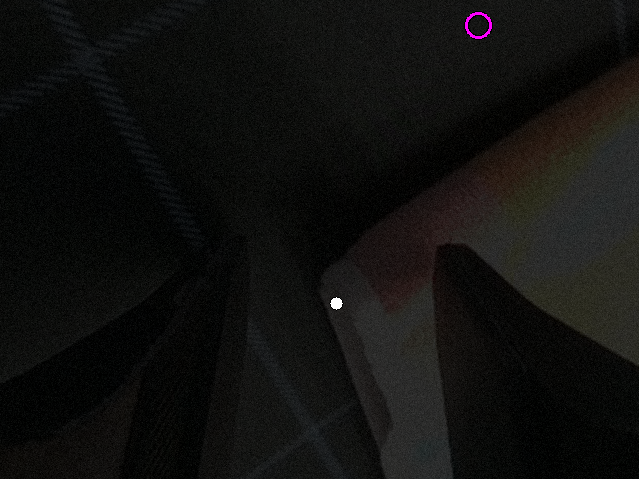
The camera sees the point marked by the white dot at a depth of sixteen centimetres.
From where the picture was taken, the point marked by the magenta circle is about fifteen centimetres away.
